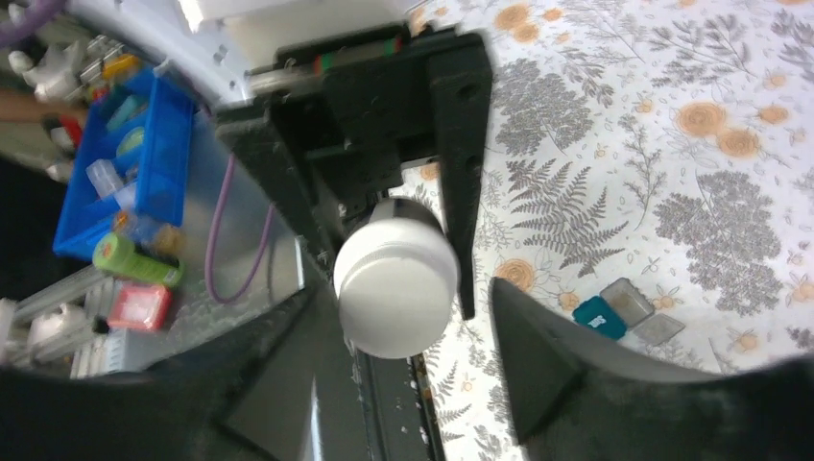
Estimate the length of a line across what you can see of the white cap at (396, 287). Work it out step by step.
True size: about 5.2 cm
Opposite edges: (396, 217), (396, 357)
Size in the image = 357 - 217 = 140 px
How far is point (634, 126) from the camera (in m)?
0.427
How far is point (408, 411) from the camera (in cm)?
41.3
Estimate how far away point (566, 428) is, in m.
0.077
